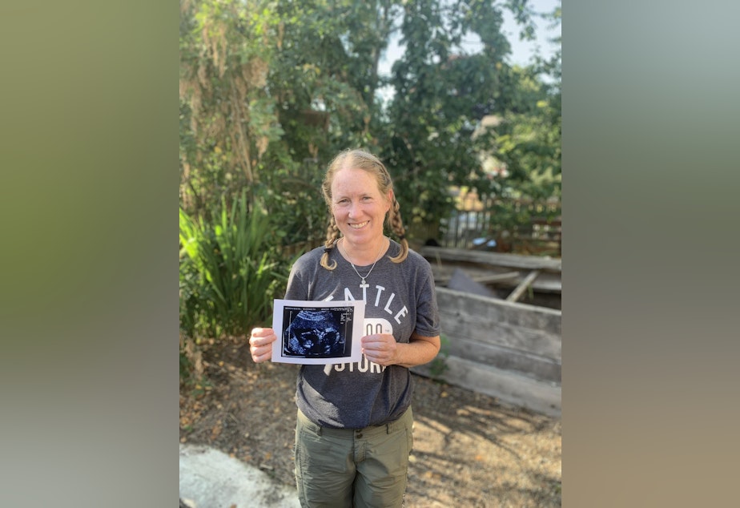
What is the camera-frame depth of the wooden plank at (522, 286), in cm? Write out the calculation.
Opposite edges: (538, 270), (509, 302)
True size parallel to the image plane ≈ 30.0 cm
Size in pixels = √((538 − 509)² + (302 − 270)²) = 43 px
Focal length ≈ 530 px
Depth = focal length × true size ÷ size in pixels = 530 × 30.0 ÷ 43 = 369.8 cm
